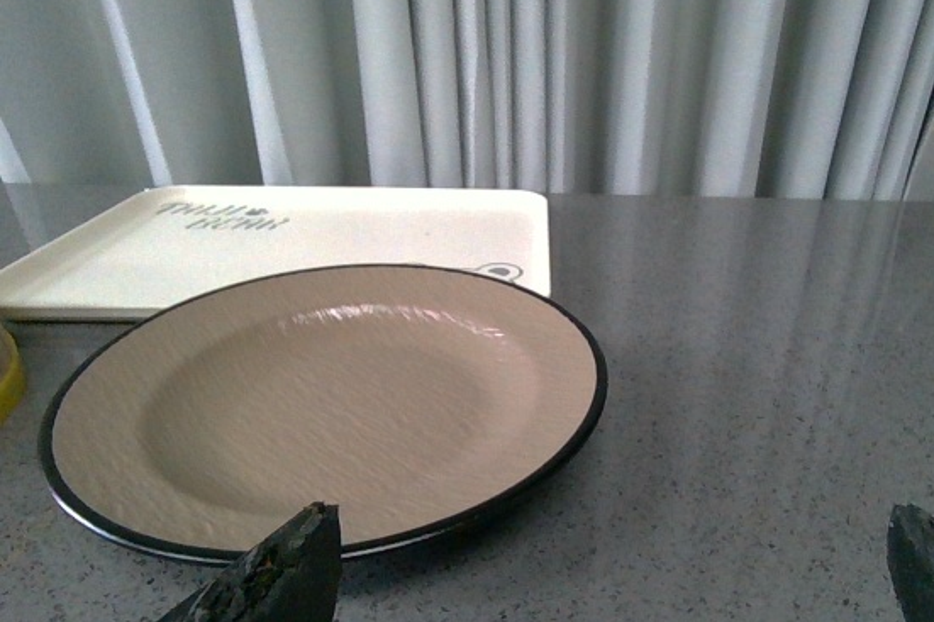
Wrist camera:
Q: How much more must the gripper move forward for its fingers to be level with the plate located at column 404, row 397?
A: 0.198m
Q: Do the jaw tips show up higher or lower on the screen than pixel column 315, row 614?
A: higher
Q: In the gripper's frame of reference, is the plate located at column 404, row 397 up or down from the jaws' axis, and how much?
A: 0.102m down
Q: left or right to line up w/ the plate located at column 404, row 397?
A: left
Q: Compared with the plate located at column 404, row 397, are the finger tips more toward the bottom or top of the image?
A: bottom
